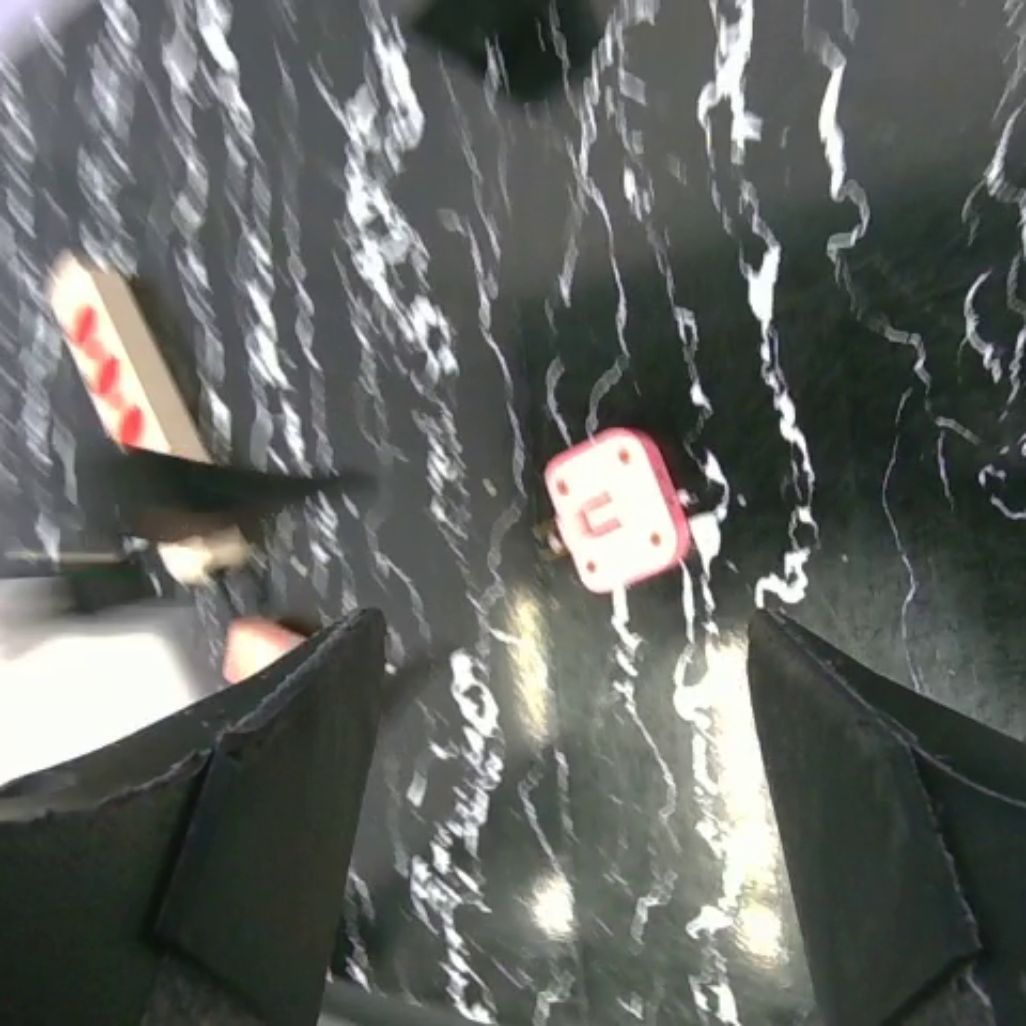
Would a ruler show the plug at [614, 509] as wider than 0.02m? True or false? true
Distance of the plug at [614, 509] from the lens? 38.3cm
